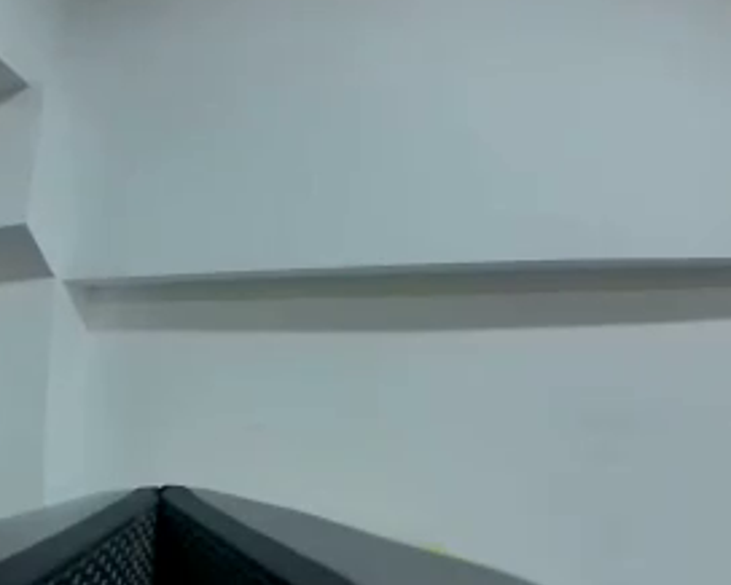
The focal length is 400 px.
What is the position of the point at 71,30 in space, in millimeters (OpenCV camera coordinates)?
(-1028, -1073, 1117)

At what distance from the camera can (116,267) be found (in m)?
1.009

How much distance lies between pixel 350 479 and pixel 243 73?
1.242 m

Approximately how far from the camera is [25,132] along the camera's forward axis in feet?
2.874

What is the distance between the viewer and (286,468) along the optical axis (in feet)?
3.640

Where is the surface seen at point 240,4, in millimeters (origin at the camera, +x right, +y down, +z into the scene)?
(-338, -1001, 1191)

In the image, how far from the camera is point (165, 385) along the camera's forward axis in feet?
3.677

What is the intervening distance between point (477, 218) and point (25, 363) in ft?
4.445

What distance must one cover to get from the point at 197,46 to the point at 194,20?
13.8 centimetres

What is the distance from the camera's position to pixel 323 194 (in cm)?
108.4

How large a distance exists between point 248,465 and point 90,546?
1160mm

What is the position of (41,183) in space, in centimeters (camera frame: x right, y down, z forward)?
(-90.4, -33.8, 88.9)

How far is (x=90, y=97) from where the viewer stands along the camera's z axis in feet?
3.607

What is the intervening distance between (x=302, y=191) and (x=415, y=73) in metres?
0.493

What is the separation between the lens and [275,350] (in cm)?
116.2

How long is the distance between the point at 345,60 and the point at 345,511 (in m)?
1.298

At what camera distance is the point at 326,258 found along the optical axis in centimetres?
105.5

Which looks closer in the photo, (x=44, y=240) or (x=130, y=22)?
(x=44, y=240)

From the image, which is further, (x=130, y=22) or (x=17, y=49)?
(x=130, y=22)

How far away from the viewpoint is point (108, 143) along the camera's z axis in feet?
3.526

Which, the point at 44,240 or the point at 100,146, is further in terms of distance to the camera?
the point at 100,146
